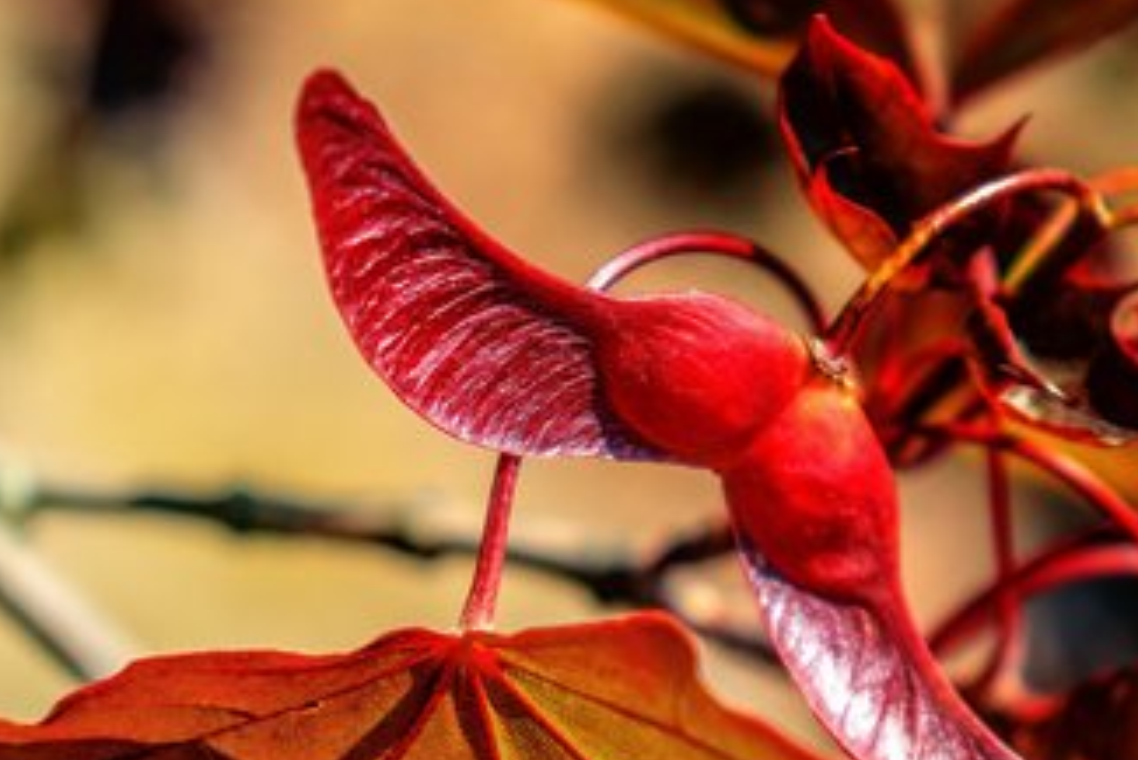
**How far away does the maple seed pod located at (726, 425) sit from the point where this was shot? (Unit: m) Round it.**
0.21 m

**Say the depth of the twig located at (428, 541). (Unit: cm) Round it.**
34 cm

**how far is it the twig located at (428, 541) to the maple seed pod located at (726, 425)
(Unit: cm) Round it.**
14 cm

